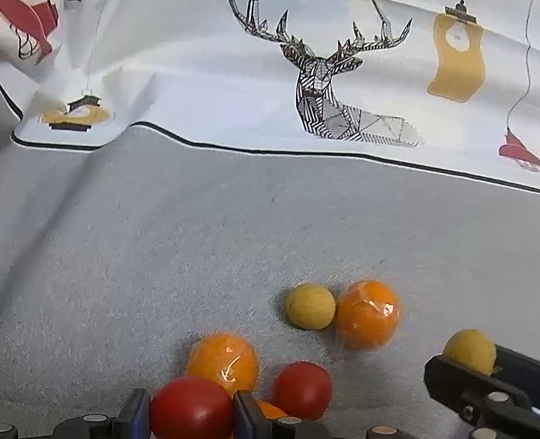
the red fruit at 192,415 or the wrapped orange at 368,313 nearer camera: red fruit
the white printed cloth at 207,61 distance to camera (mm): 401
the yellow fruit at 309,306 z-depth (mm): 241
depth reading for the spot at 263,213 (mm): 301
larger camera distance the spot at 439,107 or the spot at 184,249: spot at 439,107
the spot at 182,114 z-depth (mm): 341
